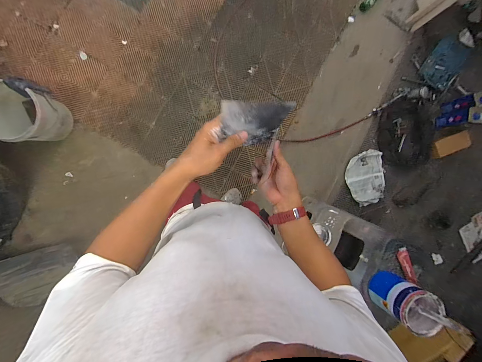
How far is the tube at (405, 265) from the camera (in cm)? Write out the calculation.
Edge pixels: (400, 247), (412, 283)
Real span ≈ 17.2 cm
Span in the image = √((412 - 400)² + (283 - 247)²) = 38 px
Focal length ≈ 220 px
Distance from the camera = focal length · real span / span in the image = 220 · 17.2 / 38 = 99.6 cm
